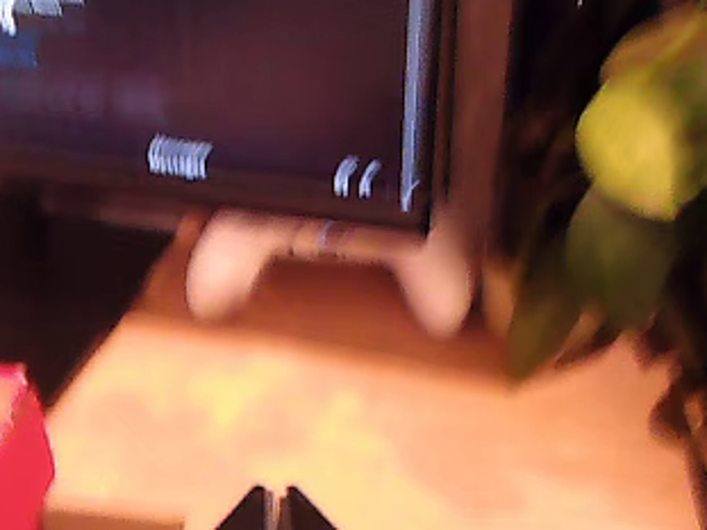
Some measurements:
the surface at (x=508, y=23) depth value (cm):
51.2
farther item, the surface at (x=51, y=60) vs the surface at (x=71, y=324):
surface at (x=71, y=324)
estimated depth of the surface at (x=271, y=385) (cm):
53.2
